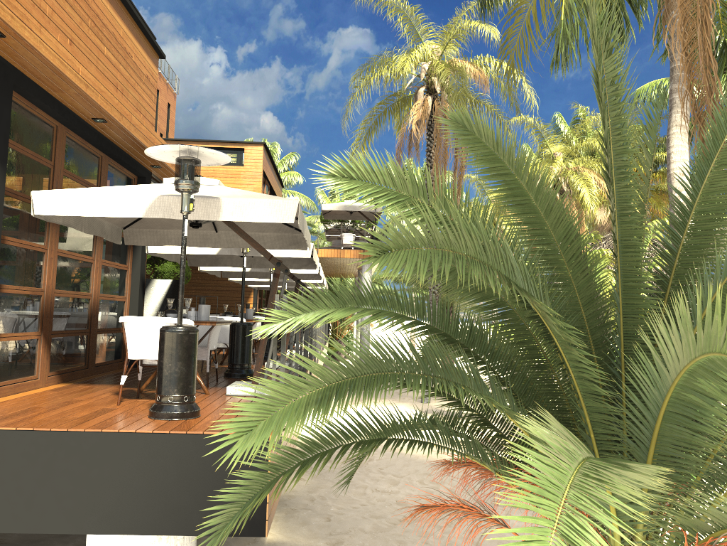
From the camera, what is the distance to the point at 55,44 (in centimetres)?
559

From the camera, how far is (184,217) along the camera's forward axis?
518cm

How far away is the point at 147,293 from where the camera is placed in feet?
35.4

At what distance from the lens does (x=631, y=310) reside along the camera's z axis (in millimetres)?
3797

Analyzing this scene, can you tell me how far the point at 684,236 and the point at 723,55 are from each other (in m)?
11.0

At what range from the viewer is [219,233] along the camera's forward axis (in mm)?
8042

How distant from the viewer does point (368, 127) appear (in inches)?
879

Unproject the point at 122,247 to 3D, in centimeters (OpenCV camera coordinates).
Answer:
(-344, -19, 899)

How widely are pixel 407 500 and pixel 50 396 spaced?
557 cm

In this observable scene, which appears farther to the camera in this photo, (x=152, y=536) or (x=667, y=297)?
(x=152, y=536)

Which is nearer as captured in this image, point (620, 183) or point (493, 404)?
point (620, 183)

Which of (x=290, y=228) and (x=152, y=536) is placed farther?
(x=290, y=228)

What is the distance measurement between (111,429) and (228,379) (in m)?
3.54

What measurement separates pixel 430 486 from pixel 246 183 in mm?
15320

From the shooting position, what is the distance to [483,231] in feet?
10.6

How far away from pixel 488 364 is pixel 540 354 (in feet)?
1.80

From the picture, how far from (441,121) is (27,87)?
12.7 ft

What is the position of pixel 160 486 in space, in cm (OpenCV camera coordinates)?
(-142, 157, 440)

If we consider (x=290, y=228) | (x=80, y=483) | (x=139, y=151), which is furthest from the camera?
(x=139, y=151)

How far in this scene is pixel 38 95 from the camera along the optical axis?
6085mm

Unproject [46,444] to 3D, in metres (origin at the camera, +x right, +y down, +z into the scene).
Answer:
(-2.21, 1.28, 4.39)

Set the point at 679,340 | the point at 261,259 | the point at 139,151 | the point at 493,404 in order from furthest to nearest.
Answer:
the point at 261,259 → the point at 139,151 → the point at 493,404 → the point at 679,340

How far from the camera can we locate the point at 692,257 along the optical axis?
390 centimetres
